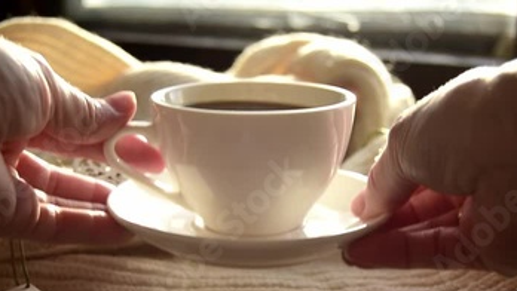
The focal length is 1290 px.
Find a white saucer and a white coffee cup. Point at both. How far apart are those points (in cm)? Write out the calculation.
White saucer: at (242, 251), depth: about 60.0 cm
White coffee cup: at (244, 150), depth: about 60.4 cm
Offset in the image plane: about 4.7 cm
Depth offset = 60.4 - 60.0 = 0.4 cm
Straight-line distance = sqrt(offset in the image plane^2 + depth offset^2) = sqrt(4.7^2 + 0.4^2) = 4.7 cm
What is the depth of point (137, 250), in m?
0.71
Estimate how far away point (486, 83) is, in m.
0.58
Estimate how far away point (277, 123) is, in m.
0.60
